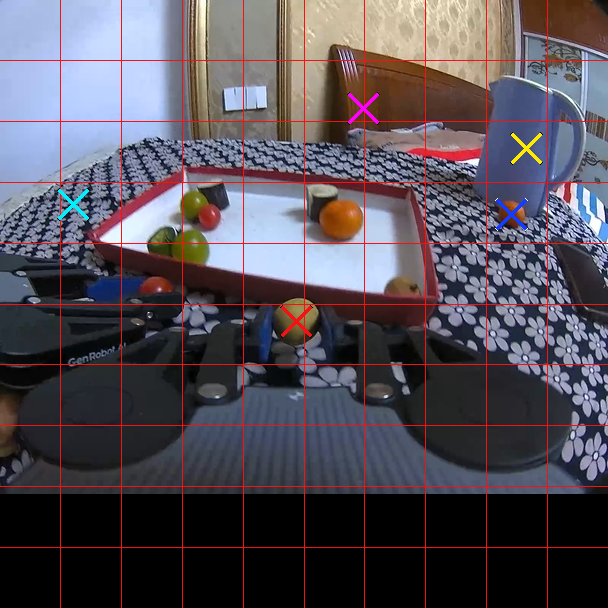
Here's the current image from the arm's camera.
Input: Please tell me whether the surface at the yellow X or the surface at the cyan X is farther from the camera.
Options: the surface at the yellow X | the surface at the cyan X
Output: the surface at the cyan X
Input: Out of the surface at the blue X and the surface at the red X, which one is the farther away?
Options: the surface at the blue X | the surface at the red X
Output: the surface at the blue X
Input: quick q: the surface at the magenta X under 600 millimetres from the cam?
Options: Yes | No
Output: No
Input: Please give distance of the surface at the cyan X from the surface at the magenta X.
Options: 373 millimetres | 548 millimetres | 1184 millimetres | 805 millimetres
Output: 1184 millimetres
